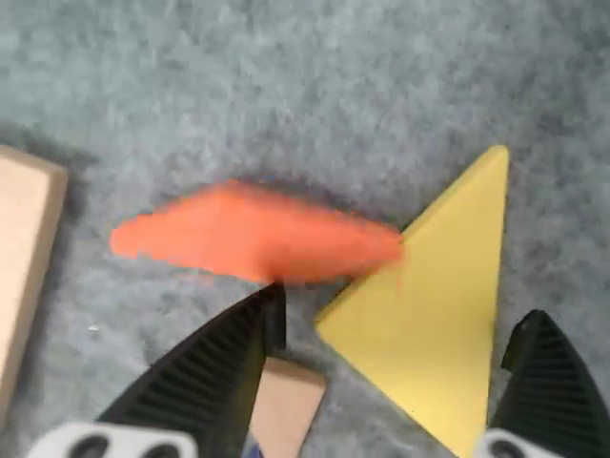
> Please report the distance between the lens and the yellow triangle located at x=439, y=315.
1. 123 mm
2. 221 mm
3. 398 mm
1.
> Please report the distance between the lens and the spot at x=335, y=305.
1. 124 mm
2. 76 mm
1.
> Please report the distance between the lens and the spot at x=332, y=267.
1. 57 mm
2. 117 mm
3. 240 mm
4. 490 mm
2.
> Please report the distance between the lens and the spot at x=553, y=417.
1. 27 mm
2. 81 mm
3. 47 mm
2.
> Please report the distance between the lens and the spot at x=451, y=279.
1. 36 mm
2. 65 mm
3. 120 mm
3.
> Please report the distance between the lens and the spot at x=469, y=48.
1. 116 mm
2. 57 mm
1.
